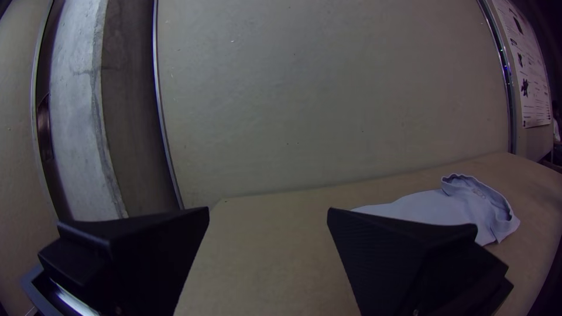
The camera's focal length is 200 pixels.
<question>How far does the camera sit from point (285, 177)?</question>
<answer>58 centimeters</answer>
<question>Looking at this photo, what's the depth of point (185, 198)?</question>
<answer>64 centimeters</answer>
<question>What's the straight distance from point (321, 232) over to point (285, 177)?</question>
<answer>28 centimeters</answer>
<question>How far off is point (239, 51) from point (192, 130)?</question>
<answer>27 centimeters</answer>
